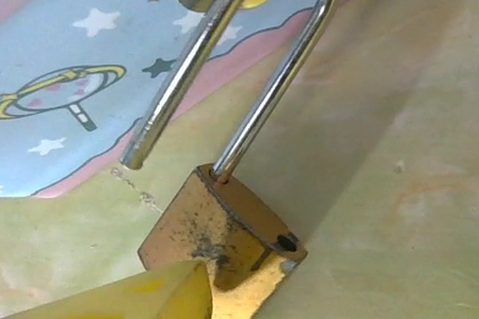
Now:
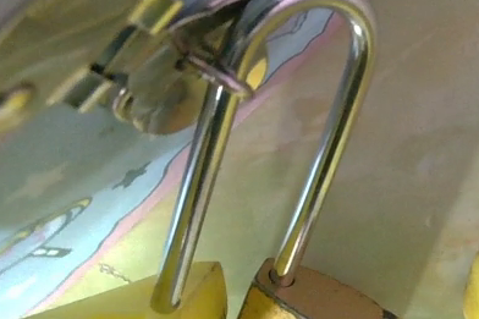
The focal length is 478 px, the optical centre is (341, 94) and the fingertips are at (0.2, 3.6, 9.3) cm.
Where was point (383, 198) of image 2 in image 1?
[362, 141]
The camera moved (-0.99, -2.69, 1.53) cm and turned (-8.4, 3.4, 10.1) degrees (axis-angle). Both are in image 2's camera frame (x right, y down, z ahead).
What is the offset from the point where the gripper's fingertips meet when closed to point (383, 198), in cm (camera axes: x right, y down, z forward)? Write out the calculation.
In image 1: (362, 141)
Lens distortion: small
Without the rotation = (362, 141) rotated by (8.4, -3.4, -10.1) degrees = (335, 69)
Shift in y = 69 - 198 = -129 px
Pixels from centre = 69 - 94 = -25 px
Depth = (focal length * move down - pixels from centre * move ahead) / shift = (478 * (-2.69) - (-25) * 1.53) / (-129) = (-1285.82 - (-38.25)) / (-129) = -1247.57 / (-129) = 9.7 cm
Right of the camera = (x - centre x) * depth / focal length = (383 - 341) * 9.7 / 478 = 0.9 cm
Down from the camera = (y - centre y) * depth / focal length = (198 - 94) * 9.7 / 478 = 2.1 cm
Offset = (right, down, depth) - fingertips = (0.9, 2.1, 9.7) - (0.2, 3.6, 9.3) = (0.7, -1.5, 0.4) cm
Between the fingers? maybe
